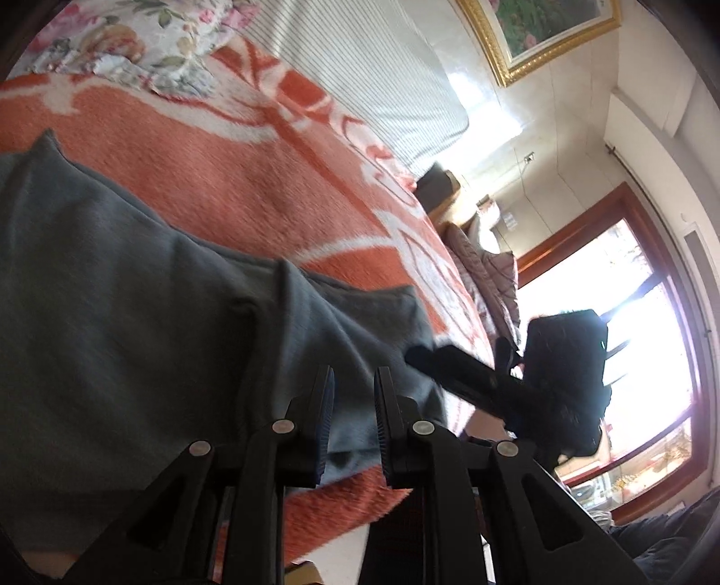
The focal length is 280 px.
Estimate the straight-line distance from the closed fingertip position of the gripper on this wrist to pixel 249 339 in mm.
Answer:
80

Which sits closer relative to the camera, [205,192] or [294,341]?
[294,341]

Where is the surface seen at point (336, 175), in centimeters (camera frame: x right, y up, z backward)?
(-2.7, 20.8, -42.1)

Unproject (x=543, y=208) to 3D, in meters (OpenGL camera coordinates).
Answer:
(1.523, 0.760, -1.755)

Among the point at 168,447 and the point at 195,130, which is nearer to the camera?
the point at 168,447

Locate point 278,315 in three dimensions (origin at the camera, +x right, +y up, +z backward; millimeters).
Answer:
(-40, -7, -146)

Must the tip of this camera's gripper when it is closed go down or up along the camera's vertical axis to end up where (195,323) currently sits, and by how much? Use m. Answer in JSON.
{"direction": "up", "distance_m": 0.022}

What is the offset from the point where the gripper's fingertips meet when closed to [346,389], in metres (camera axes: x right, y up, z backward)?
(-0.004, -0.020, -0.040)

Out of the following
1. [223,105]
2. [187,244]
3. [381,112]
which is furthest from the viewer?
[381,112]

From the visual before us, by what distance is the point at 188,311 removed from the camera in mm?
146

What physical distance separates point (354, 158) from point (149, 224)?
49.3 cm

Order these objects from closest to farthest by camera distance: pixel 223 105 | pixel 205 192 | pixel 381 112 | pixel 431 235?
pixel 205 192 → pixel 223 105 → pixel 381 112 → pixel 431 235

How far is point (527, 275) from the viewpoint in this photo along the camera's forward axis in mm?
1912

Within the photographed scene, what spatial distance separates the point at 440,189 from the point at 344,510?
132.5cm

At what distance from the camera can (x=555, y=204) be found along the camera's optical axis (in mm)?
1675

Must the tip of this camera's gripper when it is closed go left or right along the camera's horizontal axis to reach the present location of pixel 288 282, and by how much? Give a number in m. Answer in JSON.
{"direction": "left", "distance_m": 0.037}

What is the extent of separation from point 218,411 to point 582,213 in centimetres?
244.1

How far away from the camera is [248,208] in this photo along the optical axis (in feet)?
0.839

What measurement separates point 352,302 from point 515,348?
49.25 inches

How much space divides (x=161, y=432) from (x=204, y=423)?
27 millimetres

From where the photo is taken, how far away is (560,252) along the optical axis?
1.704 meters

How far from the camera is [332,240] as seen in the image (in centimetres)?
33.2

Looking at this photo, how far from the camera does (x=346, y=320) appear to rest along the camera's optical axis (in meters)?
0.188

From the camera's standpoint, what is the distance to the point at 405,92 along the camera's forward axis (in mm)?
576

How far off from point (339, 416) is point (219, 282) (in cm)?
11.8

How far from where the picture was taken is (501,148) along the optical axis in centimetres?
121.8
